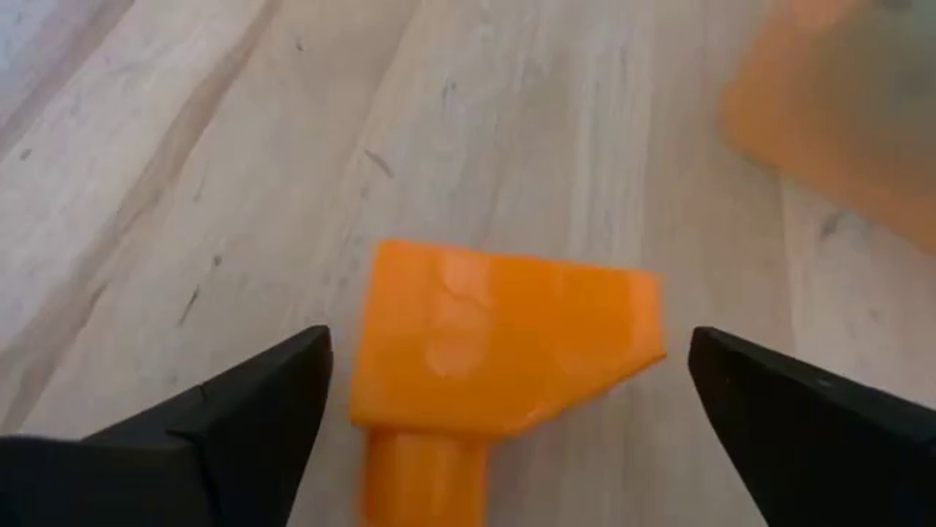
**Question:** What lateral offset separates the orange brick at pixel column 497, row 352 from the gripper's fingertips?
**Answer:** The left/right displacement of the orange brick at pixel column 497, row 352 relative to the tool tip is 0.5 cm to the left.

